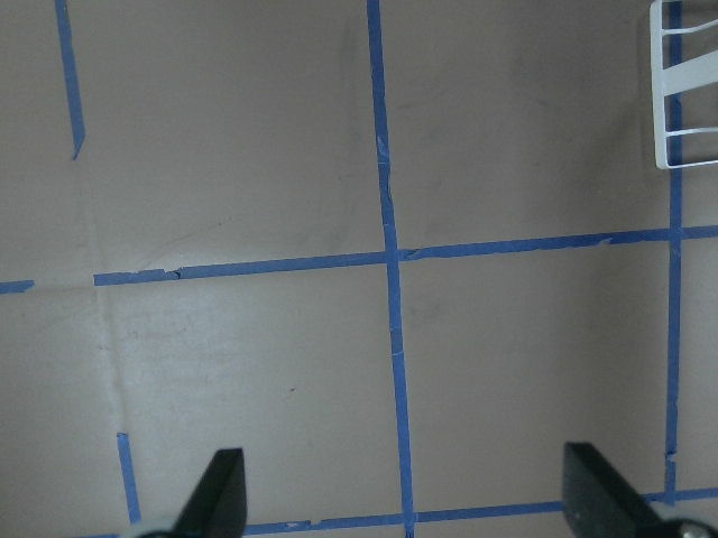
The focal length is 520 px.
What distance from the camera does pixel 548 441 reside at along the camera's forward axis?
462mm

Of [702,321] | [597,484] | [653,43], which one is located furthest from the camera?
[702,321]

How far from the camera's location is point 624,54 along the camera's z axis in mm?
411

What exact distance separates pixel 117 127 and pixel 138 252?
102 mm

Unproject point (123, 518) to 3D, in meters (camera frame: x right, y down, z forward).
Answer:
(-0.214, 0.226, 0.470)

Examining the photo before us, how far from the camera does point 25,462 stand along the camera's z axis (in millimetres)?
461

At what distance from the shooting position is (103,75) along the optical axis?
41.1cm

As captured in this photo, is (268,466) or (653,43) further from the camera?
(268,466)

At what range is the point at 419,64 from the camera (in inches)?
16.22

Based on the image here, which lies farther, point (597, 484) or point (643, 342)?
point (643, 342)

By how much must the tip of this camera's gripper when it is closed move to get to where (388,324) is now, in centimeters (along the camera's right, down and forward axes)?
(1.2, -1.0, 28.4)

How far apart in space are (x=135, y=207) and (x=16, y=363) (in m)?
0.174

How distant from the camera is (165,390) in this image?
0.452m

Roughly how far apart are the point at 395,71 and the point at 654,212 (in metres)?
0.243

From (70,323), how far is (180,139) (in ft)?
0.599

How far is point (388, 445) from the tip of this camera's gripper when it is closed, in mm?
317

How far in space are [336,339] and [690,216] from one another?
1.026 feet

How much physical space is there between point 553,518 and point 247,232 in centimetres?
37.4

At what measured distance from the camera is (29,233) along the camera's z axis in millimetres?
430

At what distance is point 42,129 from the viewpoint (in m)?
0.417

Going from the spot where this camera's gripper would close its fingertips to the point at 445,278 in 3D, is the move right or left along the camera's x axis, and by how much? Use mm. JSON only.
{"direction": "right", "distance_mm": 59}

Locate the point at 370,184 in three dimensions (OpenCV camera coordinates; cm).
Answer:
(0.8, -6.9, 42.6)

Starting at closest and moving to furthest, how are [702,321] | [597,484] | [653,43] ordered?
[597,484] < [653,43] < [702,321]

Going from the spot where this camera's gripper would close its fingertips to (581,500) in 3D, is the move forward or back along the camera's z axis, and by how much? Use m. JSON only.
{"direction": "back", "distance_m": 0.027}

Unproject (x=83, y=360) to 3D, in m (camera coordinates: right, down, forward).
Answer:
(-0.238, 0.078, 0.447)

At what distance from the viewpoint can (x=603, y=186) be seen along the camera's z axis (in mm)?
428

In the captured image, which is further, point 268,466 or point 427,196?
point 268,466
